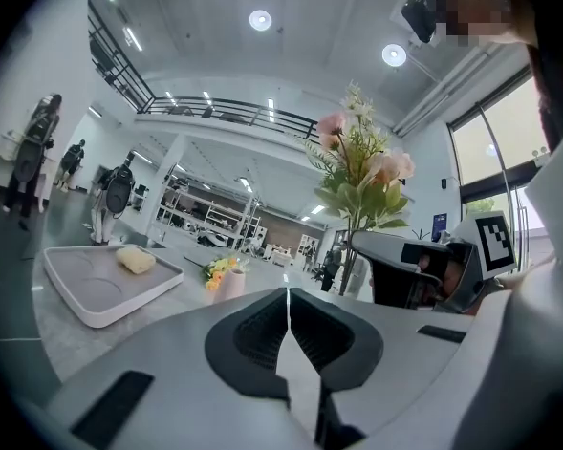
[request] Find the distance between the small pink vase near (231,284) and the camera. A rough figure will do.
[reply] ~10 inches
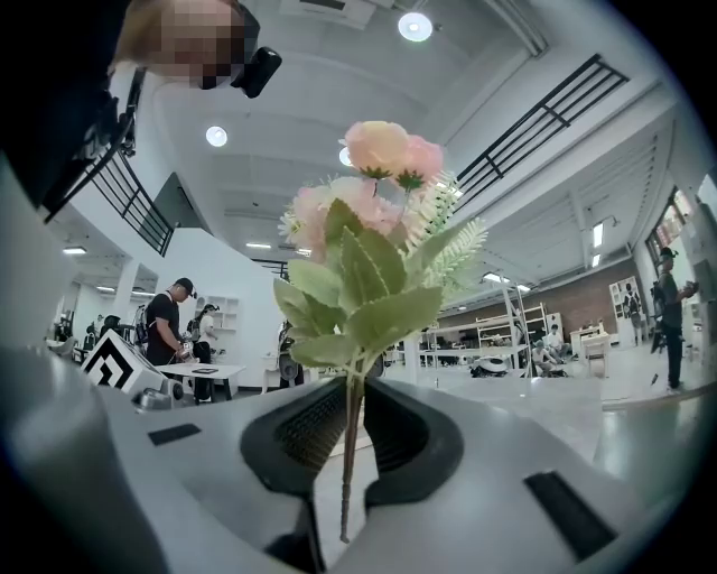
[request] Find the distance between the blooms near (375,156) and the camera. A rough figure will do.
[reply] ~4 inches
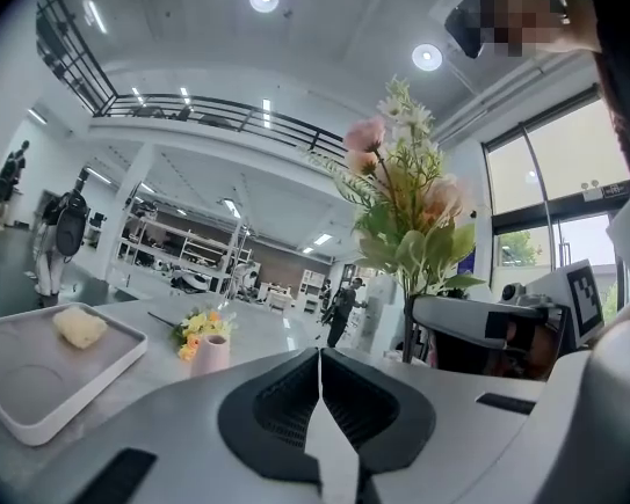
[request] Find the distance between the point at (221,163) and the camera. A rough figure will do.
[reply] ~95 inches
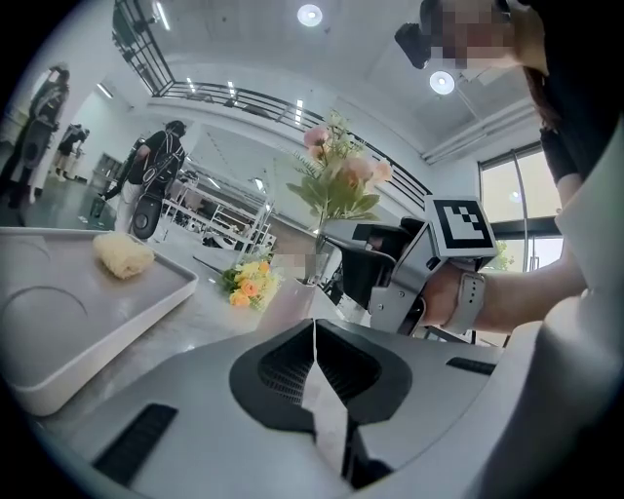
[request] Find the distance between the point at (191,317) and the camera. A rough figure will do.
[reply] ~7 inches
